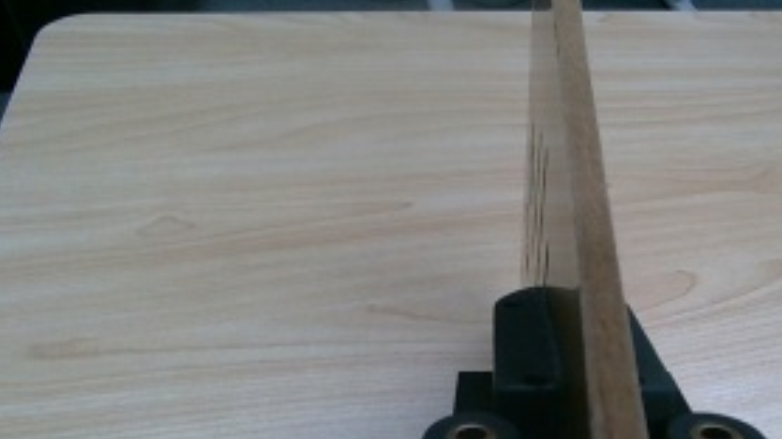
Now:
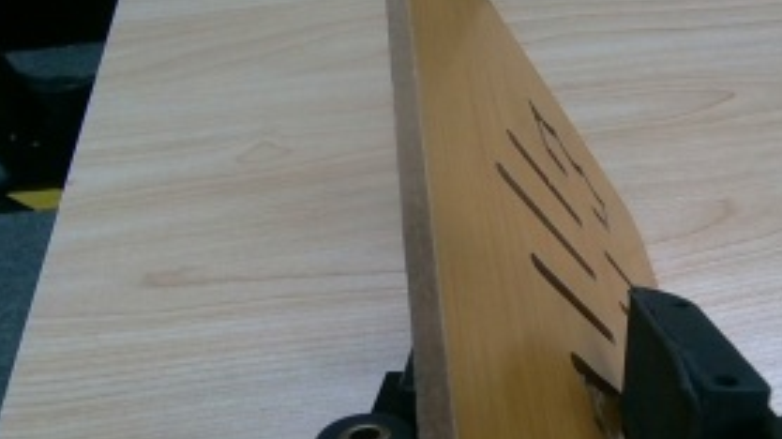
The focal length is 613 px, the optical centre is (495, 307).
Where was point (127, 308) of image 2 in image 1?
[10, 380]
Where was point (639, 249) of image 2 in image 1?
hidden
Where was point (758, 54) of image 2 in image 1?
[631, 151]
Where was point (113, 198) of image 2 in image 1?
[2, 267]
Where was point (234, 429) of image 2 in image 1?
out of view
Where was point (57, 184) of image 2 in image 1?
out of view
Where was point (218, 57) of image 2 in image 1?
[124, 132]
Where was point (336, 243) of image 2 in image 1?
[233, 316]
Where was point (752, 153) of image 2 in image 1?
[623, 238]
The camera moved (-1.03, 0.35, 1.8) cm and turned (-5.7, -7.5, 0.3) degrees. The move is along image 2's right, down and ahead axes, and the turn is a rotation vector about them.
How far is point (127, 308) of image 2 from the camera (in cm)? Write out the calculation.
In image 1: (10, 380)
Lens distortion: small
With the camera's turn undone = (10, 380) rotated by (5.7, 7.5, -0.3) degrees = (132, 317)
Shift in y = 317 - 308 = 9 px, too small to triangulate
Depth ≈ 20.5 cm
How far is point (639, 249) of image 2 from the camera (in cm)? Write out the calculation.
In image 1: hidden, so can't triangulate
Depth ≈ 21.3 cm
